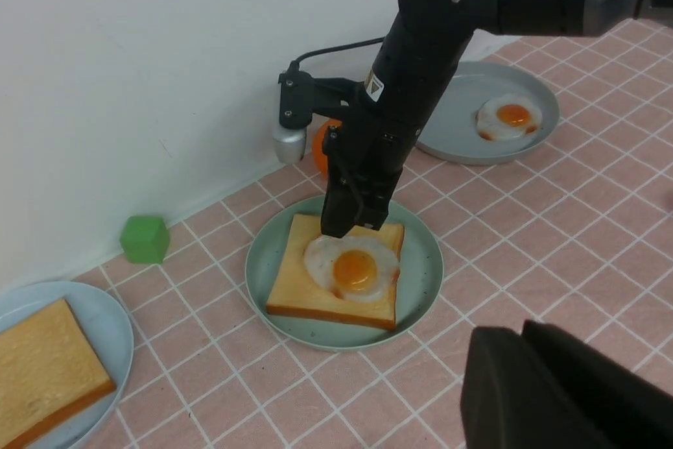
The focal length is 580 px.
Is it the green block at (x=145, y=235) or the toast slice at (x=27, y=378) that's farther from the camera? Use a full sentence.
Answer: When the green block at (x=145, y=235) and the toast slice at (x=27, y=378) are compared by camera distance, the farther is the green block.
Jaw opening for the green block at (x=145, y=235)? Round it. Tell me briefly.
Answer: The green block at (x=145, y=235) is roughly 5 cm across.
